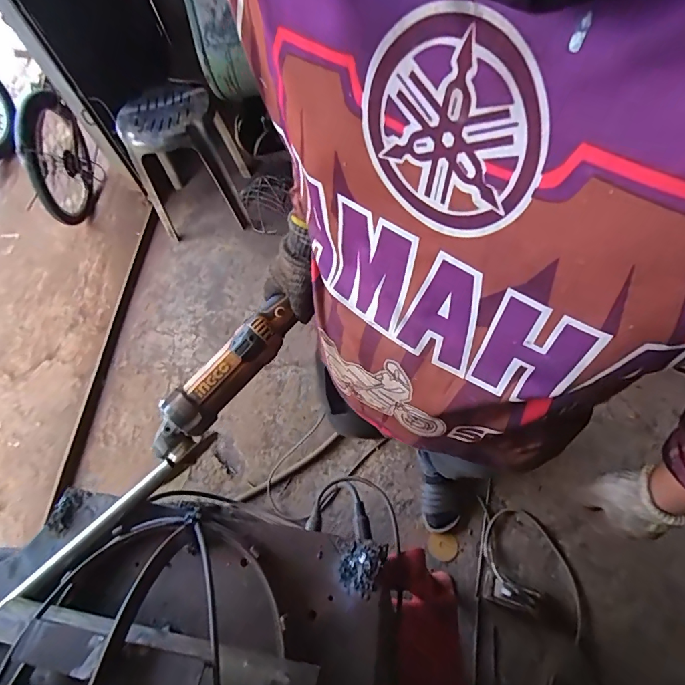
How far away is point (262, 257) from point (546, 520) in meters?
1.28

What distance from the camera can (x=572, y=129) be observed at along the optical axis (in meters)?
0.15

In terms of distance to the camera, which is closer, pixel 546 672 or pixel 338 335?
pixel 338 335

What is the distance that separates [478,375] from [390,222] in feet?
0.36

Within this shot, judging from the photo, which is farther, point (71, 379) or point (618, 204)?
point (71, 379)

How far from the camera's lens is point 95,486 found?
4.246 ft

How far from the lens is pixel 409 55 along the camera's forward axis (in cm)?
17.6

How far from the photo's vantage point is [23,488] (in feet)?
4.39

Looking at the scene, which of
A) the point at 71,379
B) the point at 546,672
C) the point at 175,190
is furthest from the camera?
the point at 175,190

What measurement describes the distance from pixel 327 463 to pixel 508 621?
59.0cm

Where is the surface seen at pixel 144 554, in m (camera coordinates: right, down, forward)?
(-0.195, 0.209, 0.416)

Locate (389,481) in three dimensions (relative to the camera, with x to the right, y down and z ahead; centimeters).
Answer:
(13.5, 39.7, 121.0)

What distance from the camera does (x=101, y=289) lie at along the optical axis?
1606 mm

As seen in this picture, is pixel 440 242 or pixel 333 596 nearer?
pixel 440 242

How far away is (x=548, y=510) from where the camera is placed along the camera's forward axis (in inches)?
44.69

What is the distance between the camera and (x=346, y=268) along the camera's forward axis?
0.960 ft

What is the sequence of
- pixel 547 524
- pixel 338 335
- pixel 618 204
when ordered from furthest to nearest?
pixel 547 524, pixel 338 335, pixel 618 204

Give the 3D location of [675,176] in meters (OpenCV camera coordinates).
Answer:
(0.110, -0.055, 0.140)

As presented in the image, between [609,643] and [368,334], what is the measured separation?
1.17 m

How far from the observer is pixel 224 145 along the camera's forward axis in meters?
1.69

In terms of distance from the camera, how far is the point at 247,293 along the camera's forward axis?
157.5cm

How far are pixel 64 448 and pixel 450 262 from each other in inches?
59.48

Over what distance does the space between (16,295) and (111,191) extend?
0.60 metres
